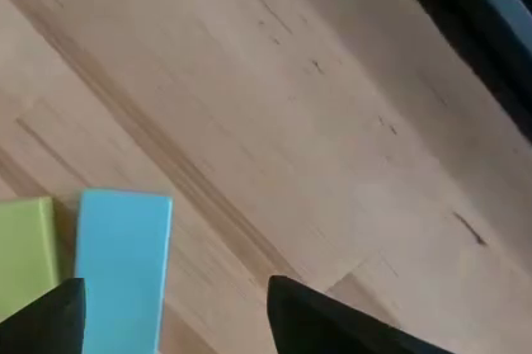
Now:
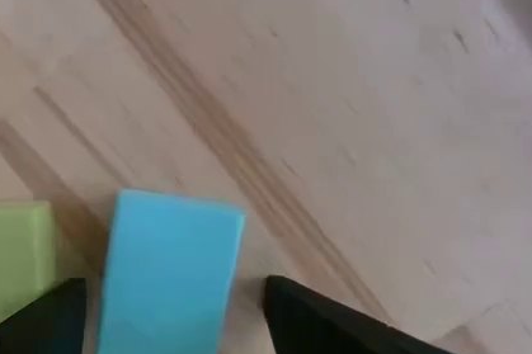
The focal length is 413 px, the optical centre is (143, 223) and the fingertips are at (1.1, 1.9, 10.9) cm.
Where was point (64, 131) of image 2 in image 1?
[40, 149]
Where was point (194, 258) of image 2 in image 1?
[139, 234]
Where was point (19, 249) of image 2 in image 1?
[31, 235]
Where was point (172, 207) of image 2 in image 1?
[119, 198]
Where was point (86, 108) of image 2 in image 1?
[55, 131]
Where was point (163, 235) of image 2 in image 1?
[115, 219]
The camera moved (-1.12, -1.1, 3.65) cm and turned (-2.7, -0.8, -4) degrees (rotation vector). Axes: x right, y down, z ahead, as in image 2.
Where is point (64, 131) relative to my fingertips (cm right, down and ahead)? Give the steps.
Match in image 1: (40, 149)
Lens distortion: small
Corrected for the turn = (40, 149) rotated by (2.7, 0.8, 4) degrees = (51, 122)
Parallax in x = 51 − 64 = -13 px
Pixels from centre = 51 − 143 = -92 px
Depth = (focal length × move right − pixels from centre × move ahead) / parallax = (413 × (-1.12) − (-92) × 3.65) / (-13) = (-462.56 − (-335.8)) / (-13) = -126.76 / (-13) = 9.8 cm
Right of the camera = (x − centre x) × depth / focal length = (64 − 143) × 9.8 / 413 = -1.9 cm
Down from the camera = (y − centre y) × depth / focal length = (131 − 223) × 9.8 / 413 = -2.2 cm
From the fingertips = (right, down, depth) − fingertips = (-1.9, -2.2, 9.8) − (1.1, 1.9, 10.9) = (-3.0, -4.1, -1.1) cm
If I closed now, would that point be between the fingertips? no
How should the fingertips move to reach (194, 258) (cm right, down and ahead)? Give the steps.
Match in image 1: (139, 234)
Lens distortion: small
Corrected for the turn = (139, 234) rotated by (2.7, 0.8, 4) degrees = (145, 214)
Parallax in x = 145 − 194 = -49 px
Pixels from centre = 145 − 143 = 2 px
Depth = (focal length × move right − pixels from centre × move ahead) / parallax = (413 × (-1.12) − 2 × 3.65) / (-49) = (-462.56 − 7.3) / (-49) = -469.86 / (-49) = 9.6 cm
Right of the camera = (x − centre x) × depth / focal length = (194 − 143) × 9.6 / 413 = 1.2 cm
Down from the camera = (y − centre y) × depth / focal length = (258 − 223) × 9.6 / 413 = 0.8 cm
From the fingertips = (right, down, depth) − fingertips = (1.2, 0.8, 9.6) − (1.1, 1.9, 10.9) = (0.1, -1.1, -1.3) cm
If I closed now, would that point be between the fingertips? maybe
